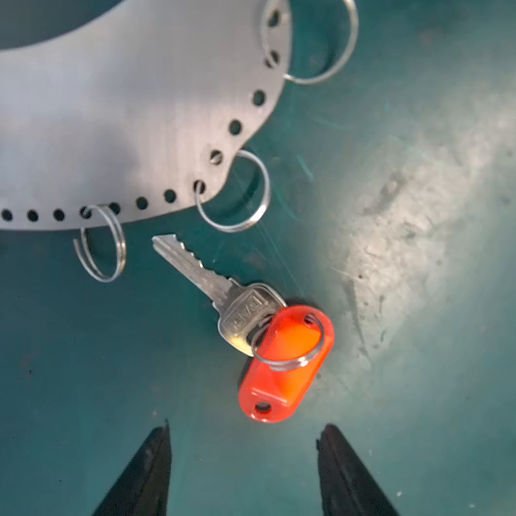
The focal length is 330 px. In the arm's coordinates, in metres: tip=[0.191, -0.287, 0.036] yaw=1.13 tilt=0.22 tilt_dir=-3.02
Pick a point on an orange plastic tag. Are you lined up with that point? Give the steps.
Orange plastic tag: at (273, 391)
Going straight down, the gripper lands at: (246, 390)
Offset right in the picture: about 0.009 m
Offset up in the picture: about 0.001 m
Picture right, in the arm's axes = (cos(yaw), sin(yaw)) = (cos(1.13), sin(1.13)) = (0.427, 0.904)
Picture up, in the arm's axes = (-sin(yaw), cos(yaw)) = (-0.904, 0.427)
Move = offset right * picture right + offset up * picture up = 0.009 * (0.427, 0.904) + 0.001 * (-0.904, 0.427) = (0.003, 0.009) m
Target = tip + move = (0.191, -0.287) + (0.003, 0.009) = (0.194, -0.278) m
Length of the move = sqrt(0.003^2 + 0.009^2) = 0.009 m
Lined up (within 0.02 m)? 0.009 < 0.02, so yes
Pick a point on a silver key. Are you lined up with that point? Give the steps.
Silver key: at (247, 305)
Going straight down, the gripper lands at: (246, 390)
Offset right in the picture: about 0.000 m
Offset up in the picture: about 0.029 m
Picture right, in the arm's axes = (cos(yaw), sin(yaw)) = (cos(1.13), sin(1.13)) = (0.427, 0.904)
Picture up, in the arm's axes = (-sin(yaw), cos(yaw)) = (-0.904, 0.427)
Move = offset right * picture right + offset up * picture up = 0.000 * (0.427, 0.904) + 0.029 * (-0.904, 0.427) = (-0.026, 0.012) m
Target = tip + move = (0.191, -0.287) + (-0.026, 0.012) = (0.165, -0.275) m
Length of the move = sqrt((-0.026)^2 + 0.012^2) = 0.029 m
Lined up (within 0.02 m)? 0.029 >= 0.02, so no
